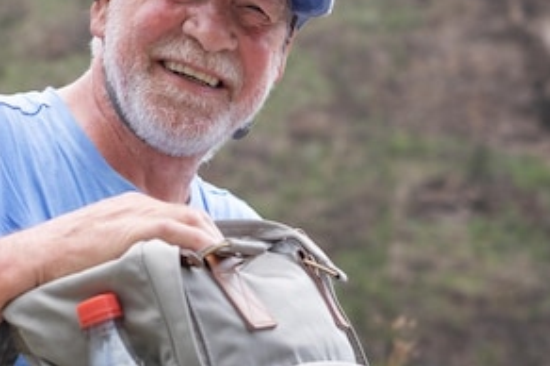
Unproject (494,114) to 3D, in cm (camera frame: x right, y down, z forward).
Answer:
(562, -177, 3801)

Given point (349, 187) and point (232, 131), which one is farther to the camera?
point (349, 187)

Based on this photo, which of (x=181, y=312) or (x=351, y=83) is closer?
(x=181, y=312)

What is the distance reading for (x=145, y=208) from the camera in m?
1.33

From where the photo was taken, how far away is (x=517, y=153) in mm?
37917

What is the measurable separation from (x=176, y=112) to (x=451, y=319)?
1223 inches

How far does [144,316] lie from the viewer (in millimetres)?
1248

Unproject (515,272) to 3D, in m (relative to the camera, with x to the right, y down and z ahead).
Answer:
(5.41, 2.01, 33.61)

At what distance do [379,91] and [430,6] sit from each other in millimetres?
3348

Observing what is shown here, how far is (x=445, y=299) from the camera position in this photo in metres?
33.1

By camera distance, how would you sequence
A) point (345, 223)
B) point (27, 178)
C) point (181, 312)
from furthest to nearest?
1. point (345, 223)
2. point (27, 178)
3. point (181, 312)

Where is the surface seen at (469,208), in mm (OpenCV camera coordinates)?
(4774, 618, 36439)

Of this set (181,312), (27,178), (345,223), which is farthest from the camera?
(345,223)

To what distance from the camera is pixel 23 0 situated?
45375mm

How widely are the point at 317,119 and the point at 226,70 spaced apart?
122 feet

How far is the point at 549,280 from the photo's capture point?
3396 centimetres

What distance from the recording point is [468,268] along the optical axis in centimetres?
3403

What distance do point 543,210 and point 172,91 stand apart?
3458 centimetres

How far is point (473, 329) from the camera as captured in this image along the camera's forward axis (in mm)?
32352

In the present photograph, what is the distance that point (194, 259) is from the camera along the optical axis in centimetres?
128

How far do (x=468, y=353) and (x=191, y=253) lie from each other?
3085 cm

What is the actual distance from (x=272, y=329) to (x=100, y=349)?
0.51 feet

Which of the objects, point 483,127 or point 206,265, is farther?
point 483,127
